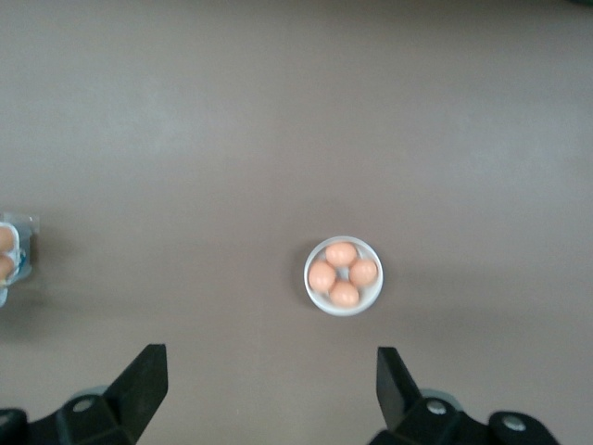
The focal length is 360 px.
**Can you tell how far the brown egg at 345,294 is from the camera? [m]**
About 0.531 meters.

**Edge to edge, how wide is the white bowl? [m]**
About 0.121 meters.

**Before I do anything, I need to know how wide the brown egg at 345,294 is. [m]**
About 0.041 meters.

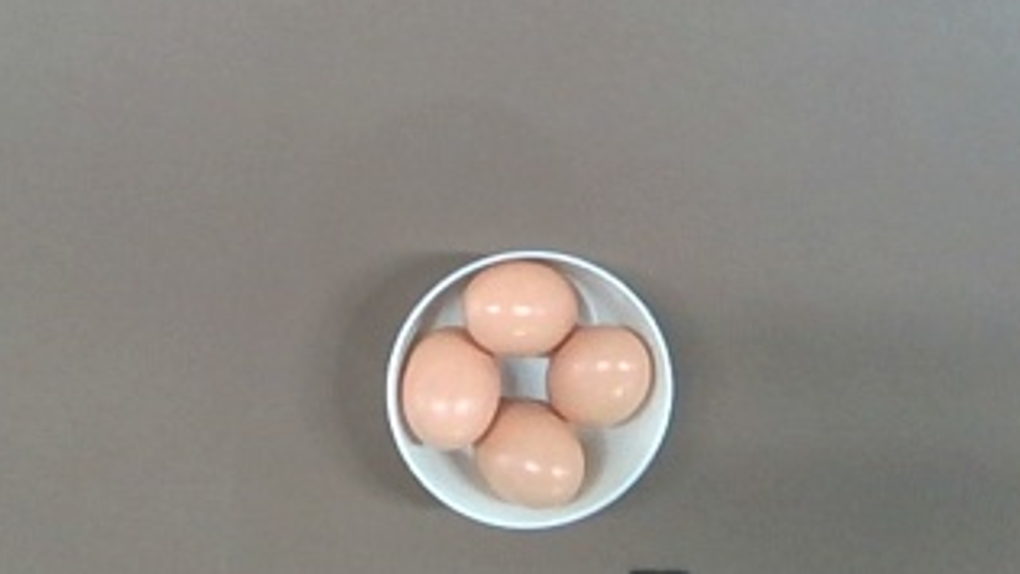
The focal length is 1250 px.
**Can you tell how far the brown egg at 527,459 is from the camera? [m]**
About 0.505 meters.

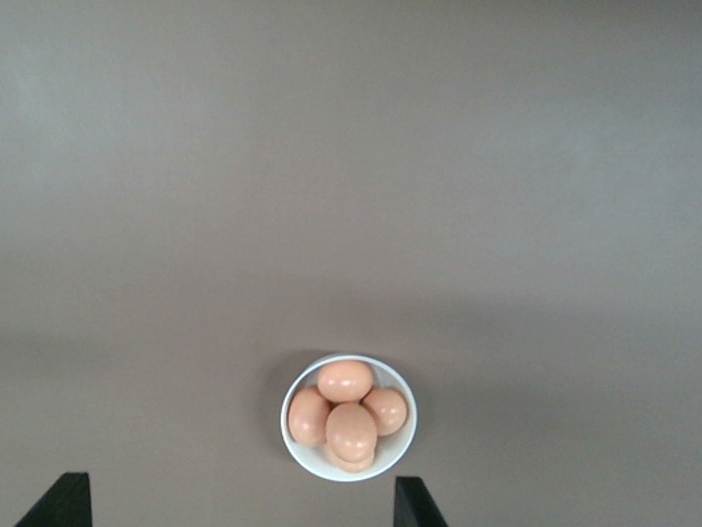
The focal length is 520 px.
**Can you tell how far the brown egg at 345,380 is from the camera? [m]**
About 0.446 meters.

